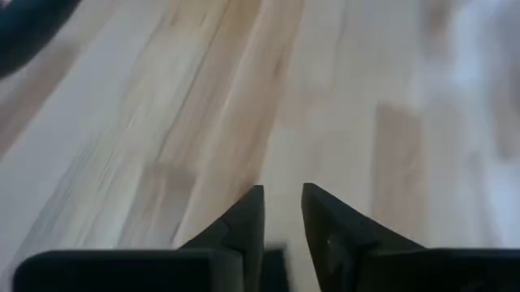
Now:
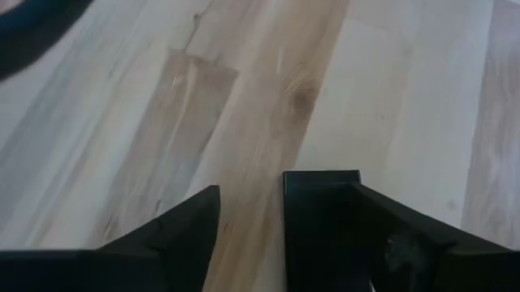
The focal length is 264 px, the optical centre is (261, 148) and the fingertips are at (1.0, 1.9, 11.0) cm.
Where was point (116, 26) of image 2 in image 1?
[105, 145]
